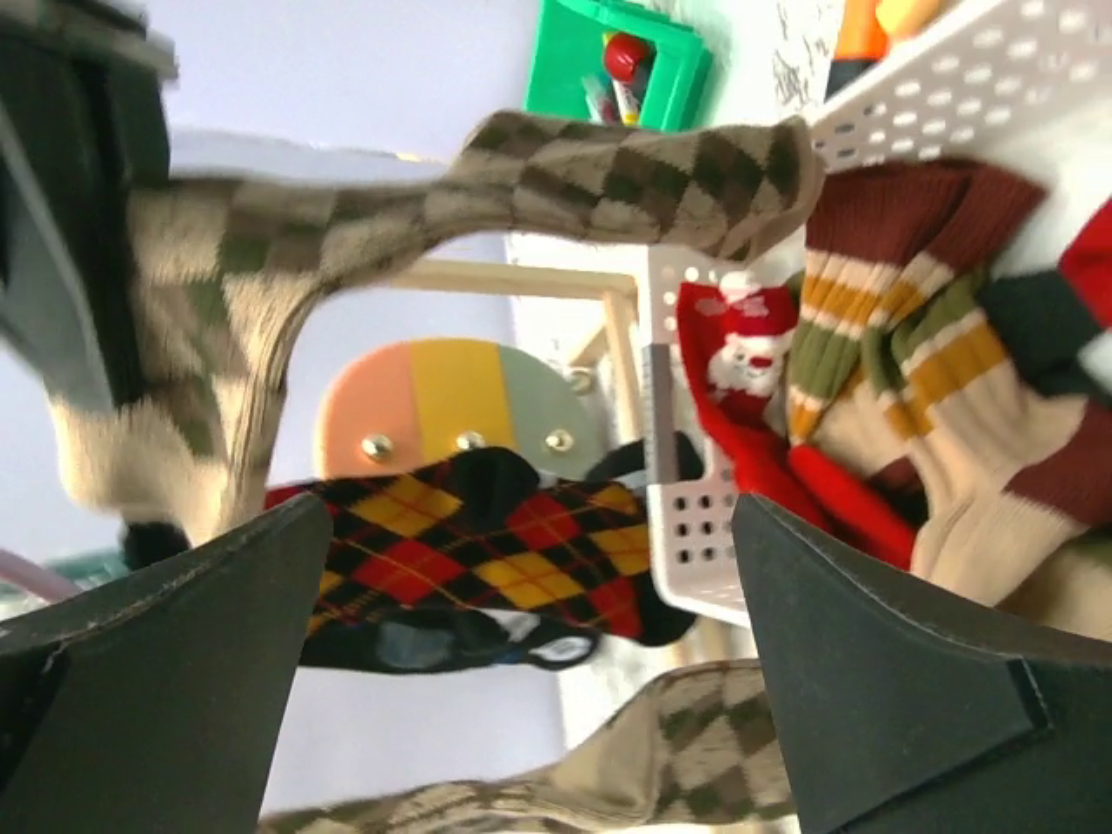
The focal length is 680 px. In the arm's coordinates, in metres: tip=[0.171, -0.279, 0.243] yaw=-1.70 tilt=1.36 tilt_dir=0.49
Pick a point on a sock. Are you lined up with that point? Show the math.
Sock: pixel (692, 742)
Spot straight below the gripper: (1068, 494)
Error right in the image ≈ -0.058 m
Error up in the image ≈ -0.083 m
Image right, in the arm's axes = (cos(yaw), sin(yaw)) = (cos(-1.70), sin(-1.70)) = (-0.129, -0.992)
Image up, in the arm's axes = (-sin(yaw), cos(yaw)) = (0.992, -0.129)
Move = error right * image right + error up * image up = -0.058 * (-0.129, -0.992) + (-0.083) * (0.992, -0.129) = (-0.075, 0.068) m
New position = tip + move = (0.171, -0.279) + (-0.075, 0.068) = (0.096, -0.211) m
Distance to move = sqrt((-0.075)^2 + 0.068^2) = 0.101 m
Lined up (within 0.02 m)? 0.101 >= 0.02, so no
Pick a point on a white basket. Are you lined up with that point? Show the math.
White basket: pixel (1005, 82)
Spot straight below the gripper: (1068, 494)
Error right in the image ≈ -0.020 m
Error up in the image ≈ 0.144 m
Image right, in the arm's axes = (cos(yaw), sin(yaw)) = (cos(-1.70), sin(-1.70)) = (-0.129, -0.992)
Image up, in the arm's axes = (-sin(yaw), cos(yaw)) = (0.992, -0.129)
Move = error right * image right + error up * image up = -0.020 * (-0.129, -0.992) + 0.144 * (0.992, -0.129) = (0.145, 0.001) m
New position = tip + move = (0.171, -0.279) + (0.145, 0.001) = (0.316, -0.278) m
Distance to move = sqrt(0.145^2 + 0.001^2) = 0.145 m
Lined up (within 0.02 m)? 0.145 >= 0.02, so no
